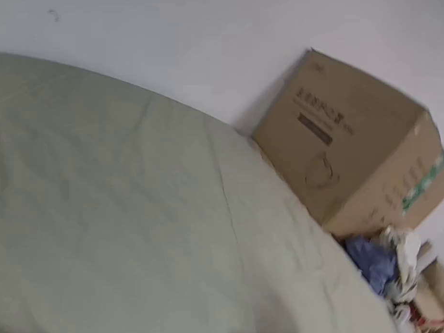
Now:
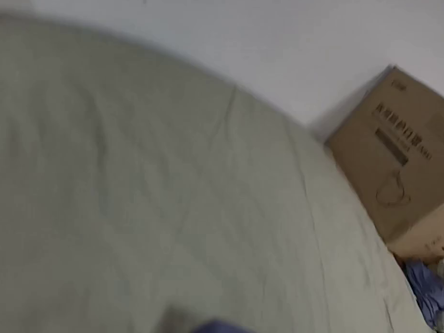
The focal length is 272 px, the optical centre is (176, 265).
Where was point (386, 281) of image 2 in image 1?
[322, 261]
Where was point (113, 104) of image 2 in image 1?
[19, 130]
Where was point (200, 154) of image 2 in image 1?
[106, 166]
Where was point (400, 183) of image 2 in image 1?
[328, 164]
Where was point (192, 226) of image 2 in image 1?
[93, 238]
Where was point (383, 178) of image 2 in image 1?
[310, 162]
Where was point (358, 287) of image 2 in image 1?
[288, 272]
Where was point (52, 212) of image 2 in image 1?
out of view
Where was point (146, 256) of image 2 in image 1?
[45, 274]
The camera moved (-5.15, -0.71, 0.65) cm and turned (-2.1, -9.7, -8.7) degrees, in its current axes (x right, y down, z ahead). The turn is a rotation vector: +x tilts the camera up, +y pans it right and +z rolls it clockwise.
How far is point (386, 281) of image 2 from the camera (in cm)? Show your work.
Match in image 1: (322, 261)
Lens distortion: too large to triangulate
Estimated depth ≈ 50.5 cm
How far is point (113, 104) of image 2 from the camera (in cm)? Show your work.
Match in image 1: (19, 130)
Lens distortion: too large to triangulate
Estimated depth ≈ 36.2 cm
